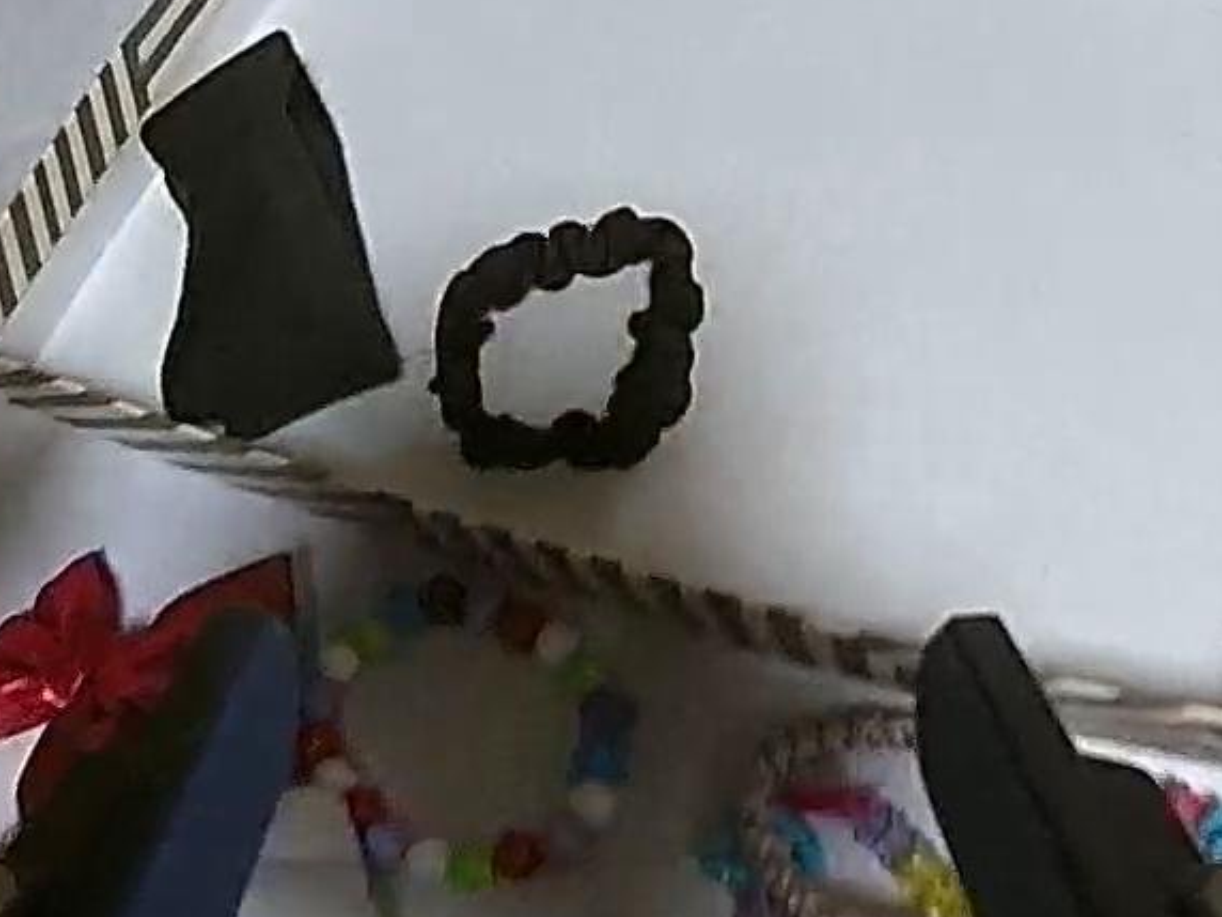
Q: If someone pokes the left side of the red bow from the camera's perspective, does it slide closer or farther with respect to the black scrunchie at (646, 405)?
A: closer
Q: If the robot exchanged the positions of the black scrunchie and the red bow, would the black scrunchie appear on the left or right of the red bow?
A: left
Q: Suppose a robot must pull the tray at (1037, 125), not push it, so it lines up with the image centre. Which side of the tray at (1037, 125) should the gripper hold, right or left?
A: left
